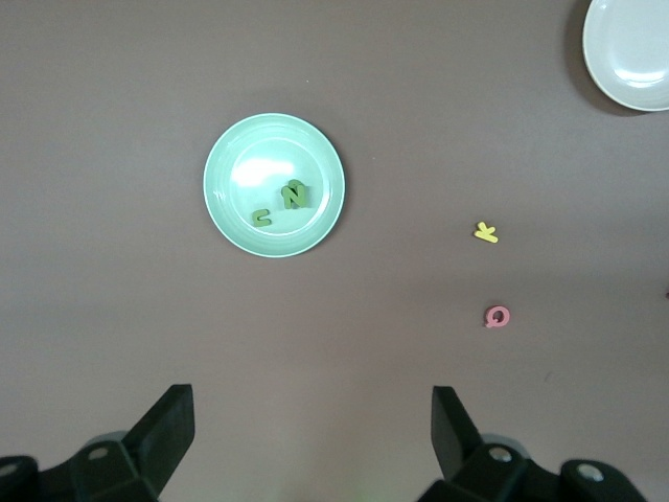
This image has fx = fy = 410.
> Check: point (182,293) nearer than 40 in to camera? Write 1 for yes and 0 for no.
1
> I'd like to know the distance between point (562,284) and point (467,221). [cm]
approx 17.4 cm
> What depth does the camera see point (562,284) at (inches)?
23.6 in or so.
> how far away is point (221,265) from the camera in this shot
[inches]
24.1 in, roughly.
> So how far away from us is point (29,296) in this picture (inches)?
Point (29,296) sits about 24.9 in away.
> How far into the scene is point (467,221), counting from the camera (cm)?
I'd say 58.7 cm.
